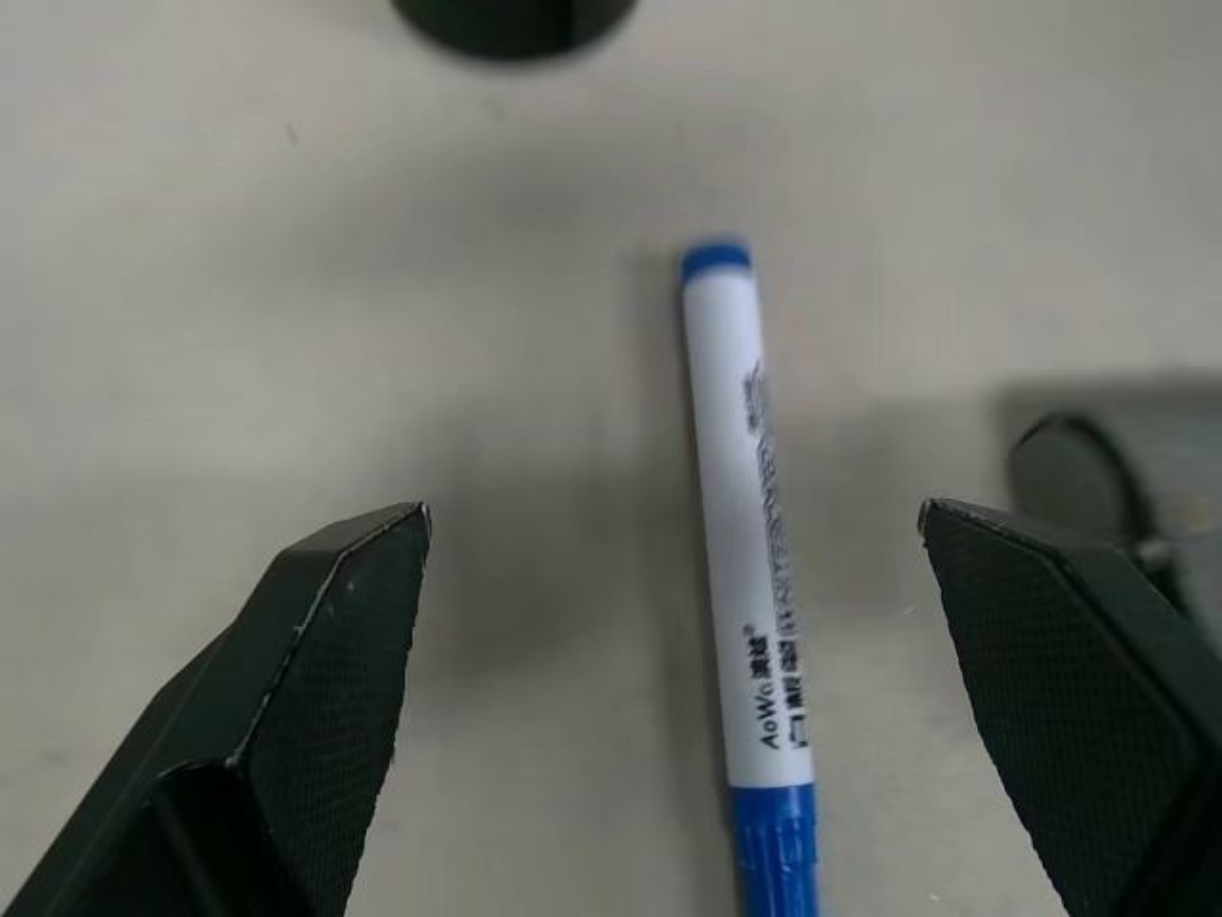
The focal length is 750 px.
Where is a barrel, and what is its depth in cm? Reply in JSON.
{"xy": [749, 575], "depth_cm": 12.1}
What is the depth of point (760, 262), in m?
0.14
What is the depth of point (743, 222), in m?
0.14
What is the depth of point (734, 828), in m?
0.11
